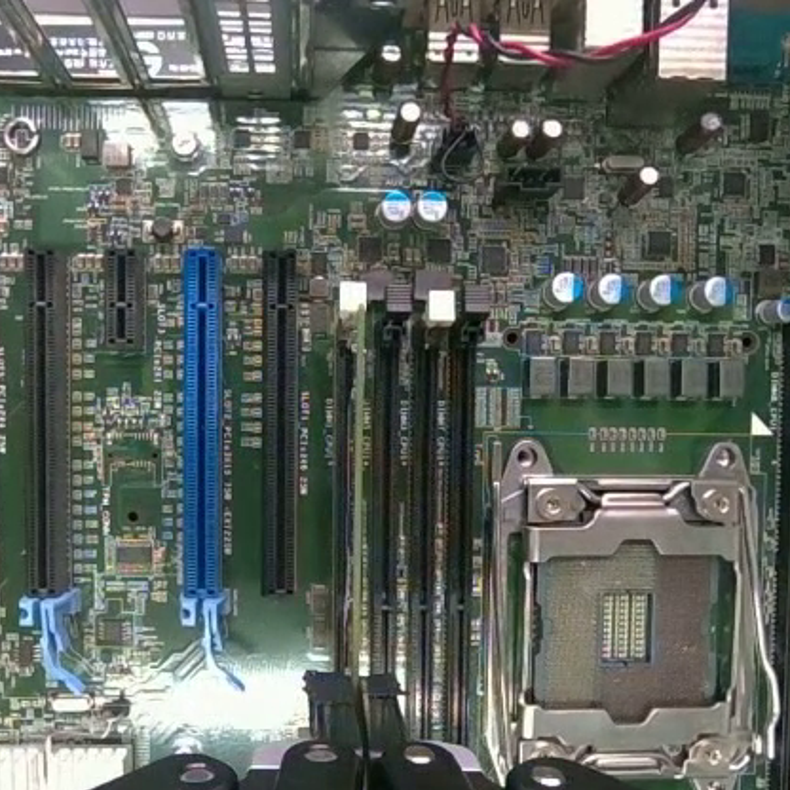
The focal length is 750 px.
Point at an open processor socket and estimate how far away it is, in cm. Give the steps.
Pixel: (625, 608)
Opposite edges: (491, 618), (762, 623)
Span in pixels = √((762 − 491)² + (623 − 618)²) = 271 px
Physical span ≈ 7.6 cm
Distance from the camera = focal length × physical span / span in pixels = 750 × 7.6 / 271 = 21.0 cm
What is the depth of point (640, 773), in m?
0.205
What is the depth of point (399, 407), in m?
0.201
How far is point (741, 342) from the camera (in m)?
0.205
